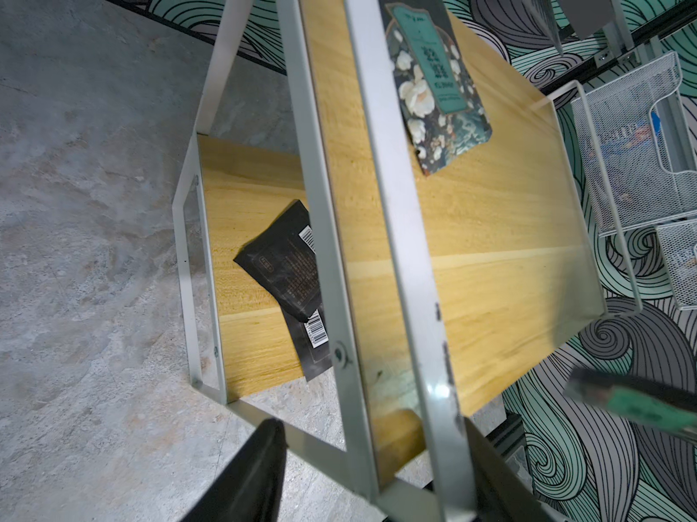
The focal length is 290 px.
(1) Work out whether pixel [213, 114] or pixel [693, 60] is the more distant one.
(a) pixel [213, 114] (b) pixel [693, 60]
Solution: b
(2) So how far away from us is pixel [537, 376] in this picture?
(a) 46 centimeters (b) 73 centimeters
Solution: b
(3) Estimate the camera's range to pixel [21, 151].
(a) 22 centimeters (b) 31 centimeters
Solution: b
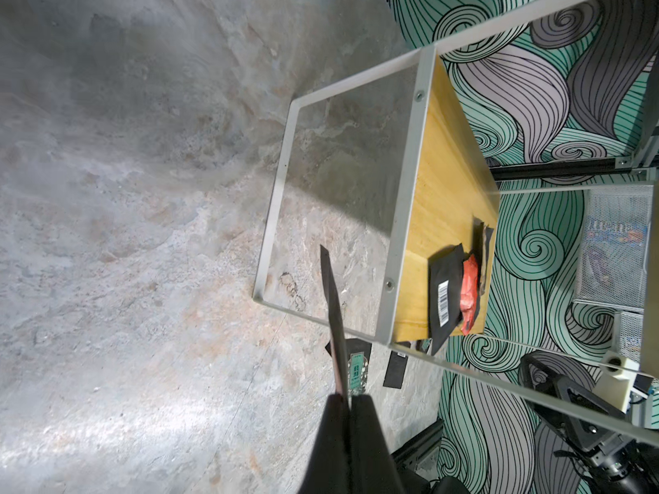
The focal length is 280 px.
(4) Work out whether pixel [31, 194] or pixel [118, 471] is the more distant one.
(a) pixel [118, 471] (b) pixel [31, 194]
Solution: a
(5) So how far away from us is pixel [82, 327] in this picture?
(a) 42 centimeters (b) 4 centimeters (c) 9 centimeters (d) 20 centimeters
Solution: d
(6) Estimate the camera's range to pixel [602, 31].
(a) 19 centimeters (b) 28 centimeters (c) 41 centimeters
Solution: c
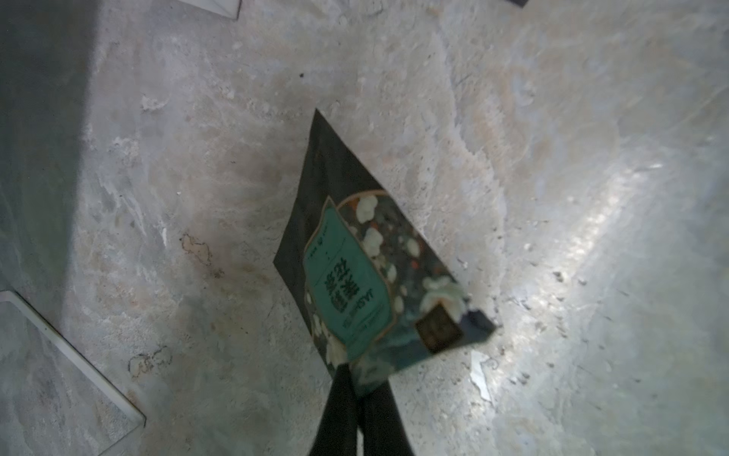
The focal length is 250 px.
(7) Work out whether pixel [58, 67] or pixel [584, 369] is the more distant one.
(a) pixel [584, 369] (b) pixel [58, 67]
Solution: b
(8) So how far away from us is pixel [168, 295] in this picture?
(a) 62 centimeters (b) 33 centimeters (c) 10 centimeters (d) 18 centimeters
Solution: d
(9) Estimate the camera's range to pixel [85, 43].
(a) 6 centimeters (b) 30 centimeters (c) 11 centimeters (d) 18 centimeters
Solution: d
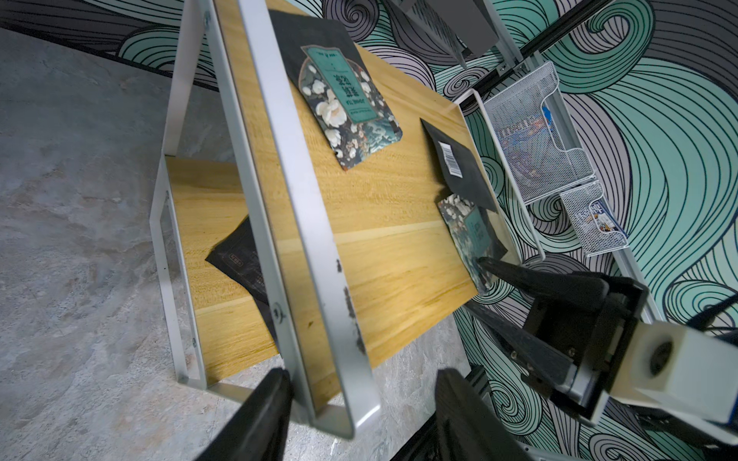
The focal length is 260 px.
(10) Work out whether pixel [289, 283] or pixel [636, 72] is the more distant one.
(a) pixel [289, 283] (b) pixel [636, 72]
Solution: b
(11) So how far away from us is pixel [447, 63] in this picture?
(a) 66 centimeters (b) 105 centimeters (c) 166 centimeters
Solution: a
(12) Estimate the camera's range to pixel [184, 385].
(a) 31 centimeters (b) 114 centimeters (c) 60 centimeters
Solution: a
